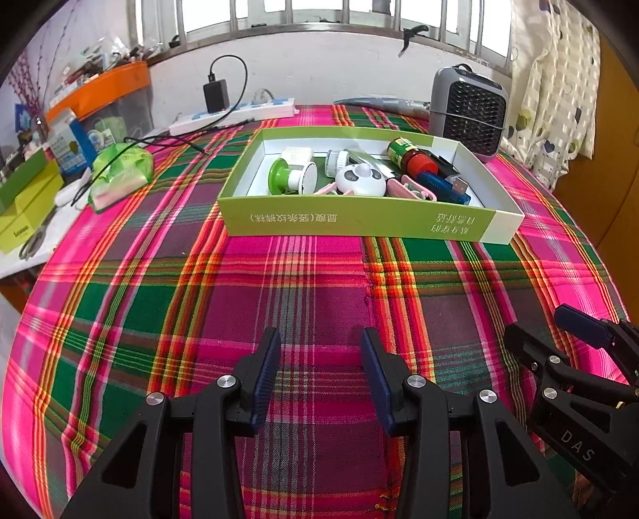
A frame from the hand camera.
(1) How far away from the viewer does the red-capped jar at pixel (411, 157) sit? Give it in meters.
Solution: 0.210
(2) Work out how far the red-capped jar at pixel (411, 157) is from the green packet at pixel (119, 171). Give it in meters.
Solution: 0.336
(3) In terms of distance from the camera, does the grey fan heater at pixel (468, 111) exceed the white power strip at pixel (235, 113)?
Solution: No
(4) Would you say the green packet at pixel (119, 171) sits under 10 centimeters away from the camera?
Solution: No
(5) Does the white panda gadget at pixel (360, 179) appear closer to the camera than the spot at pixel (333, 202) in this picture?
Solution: No
